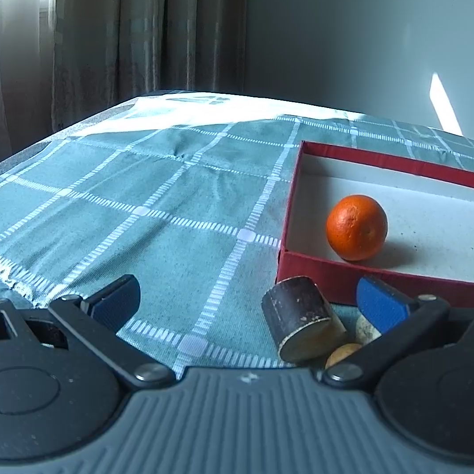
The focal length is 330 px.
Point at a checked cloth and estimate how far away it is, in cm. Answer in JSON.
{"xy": [152, 200], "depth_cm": 27.8}
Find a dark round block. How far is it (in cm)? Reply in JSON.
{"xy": [300, 322], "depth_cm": 14.1}
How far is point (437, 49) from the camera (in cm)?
91.4
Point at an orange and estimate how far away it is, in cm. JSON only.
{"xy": [356, 227], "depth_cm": 20.5}
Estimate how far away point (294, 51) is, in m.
1.180
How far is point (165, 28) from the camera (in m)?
0.903
